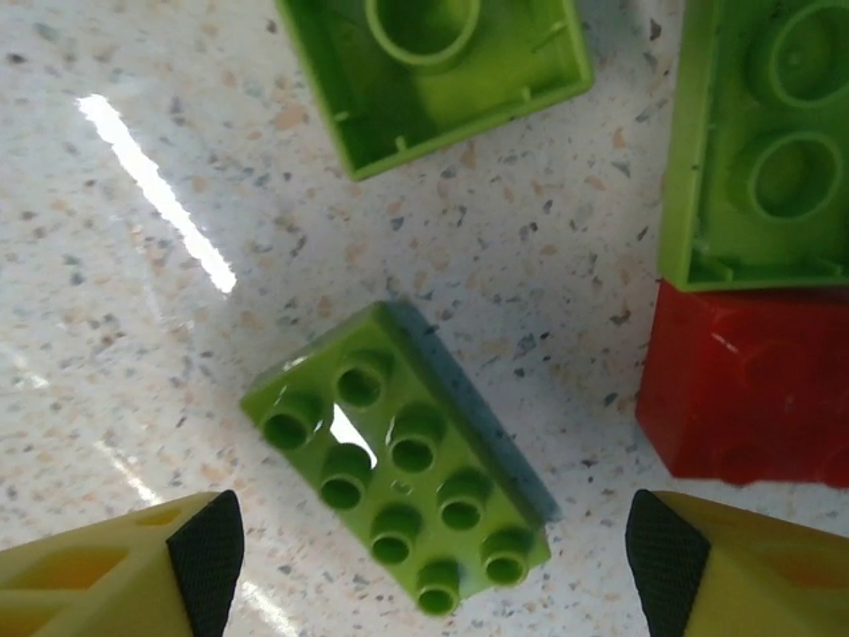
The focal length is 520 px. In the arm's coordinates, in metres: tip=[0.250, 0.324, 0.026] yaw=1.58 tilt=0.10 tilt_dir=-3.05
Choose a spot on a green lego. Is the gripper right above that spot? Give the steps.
Green lego: at (398, 511)
Where the gripper would land: (434, 498)
Offset right in the image ≈ -0.007 m
Offset up in the image ≈ -0.004 m
Image right, in the arm's axes = (cos(yaw), sin(yaw)) = (cos(1.58), sin(1.58)) = (-0.009, 1.000)
Image up, in the arm's axes = (-sin(yaw), cos(yaw)) = (-1.000, -0.009)
Move = offset right · image right + offset up · image up = -0.007 · (-0.009, 1.000) + (-0.004) · (-1.000, -0.009) = (0.004, -0.007) m
Target = tip + move = (0.250, 0.324) + (0.004, -0.007) = (0.254, 0.317) m
Length of the move = √(0.004² + (-0.007)²) = 0.008 m
Lined up (within 0.02 m)? 0.008 < 0.02, so yes
